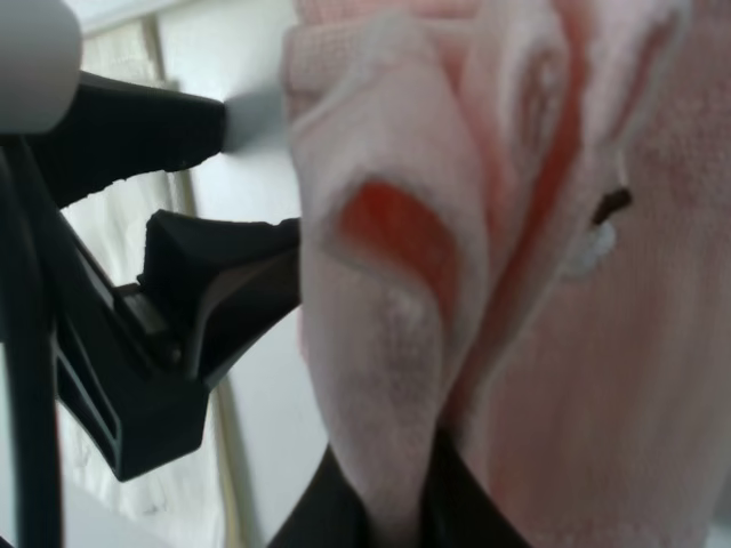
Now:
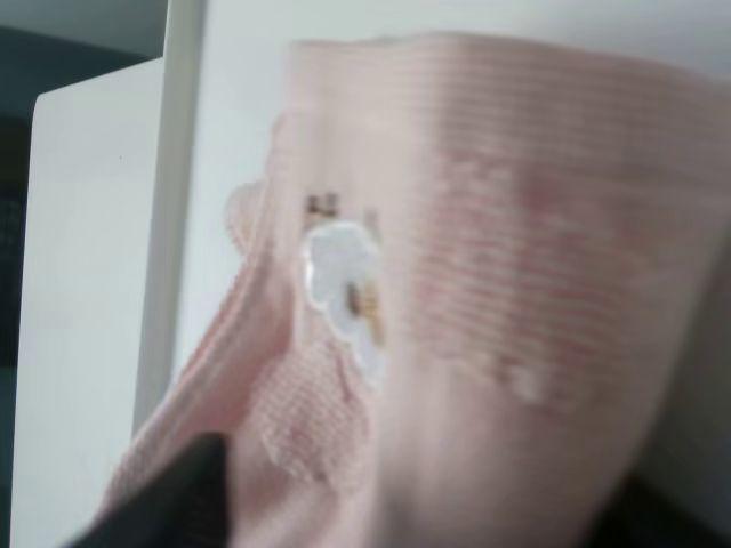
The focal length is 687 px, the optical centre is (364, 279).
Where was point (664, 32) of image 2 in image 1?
out of view
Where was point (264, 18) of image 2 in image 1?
out of view
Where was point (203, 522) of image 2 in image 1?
on the gripper
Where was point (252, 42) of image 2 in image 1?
out of view
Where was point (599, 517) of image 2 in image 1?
on the gripper
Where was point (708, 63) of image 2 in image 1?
out of view
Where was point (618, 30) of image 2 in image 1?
out of view
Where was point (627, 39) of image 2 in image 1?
out of view
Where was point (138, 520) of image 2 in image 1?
on the gripper
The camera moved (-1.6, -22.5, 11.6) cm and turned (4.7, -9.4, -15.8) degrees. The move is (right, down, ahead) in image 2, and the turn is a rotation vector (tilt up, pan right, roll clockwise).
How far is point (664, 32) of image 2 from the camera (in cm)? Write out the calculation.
Match in image 1: out of view, so can't triangulate
Depth by eye ≈ 12.1 cm
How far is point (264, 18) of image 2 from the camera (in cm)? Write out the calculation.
Match in image 1: out of view, so can't triangulate
Depth by eye ≈ 25.5 cm
